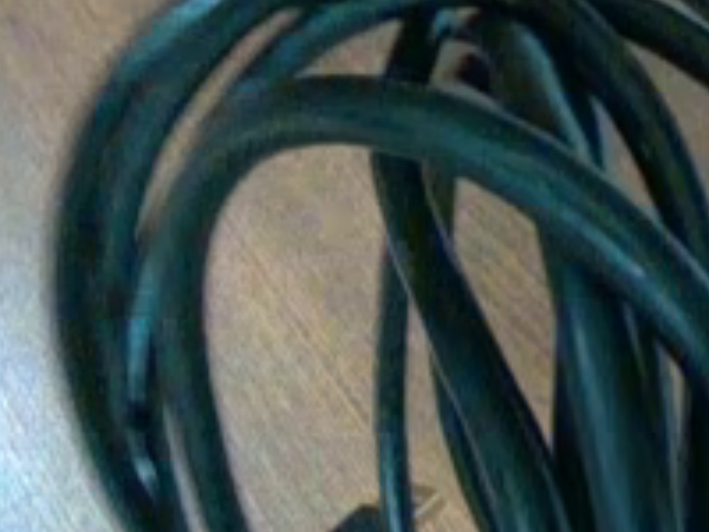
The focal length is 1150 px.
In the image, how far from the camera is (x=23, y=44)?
558 millimetres

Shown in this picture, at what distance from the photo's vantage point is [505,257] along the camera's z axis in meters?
0.458

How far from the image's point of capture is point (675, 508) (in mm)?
83

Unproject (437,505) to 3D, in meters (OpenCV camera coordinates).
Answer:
(0.028, 0.081, 0.393)

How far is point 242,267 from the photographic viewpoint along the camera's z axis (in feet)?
1.546

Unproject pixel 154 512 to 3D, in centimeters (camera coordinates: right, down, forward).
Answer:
(-2.3, 2.9, 14.2)

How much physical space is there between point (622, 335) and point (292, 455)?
34.3cm

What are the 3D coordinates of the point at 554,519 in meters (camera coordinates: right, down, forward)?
(0.015, 0.019, 0.085)

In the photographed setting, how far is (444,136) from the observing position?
9.0 cm

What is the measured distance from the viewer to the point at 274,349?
0.447 meters

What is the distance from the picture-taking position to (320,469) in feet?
1.362

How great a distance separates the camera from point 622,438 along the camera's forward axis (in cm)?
8.3

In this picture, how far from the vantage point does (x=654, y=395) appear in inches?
3.30
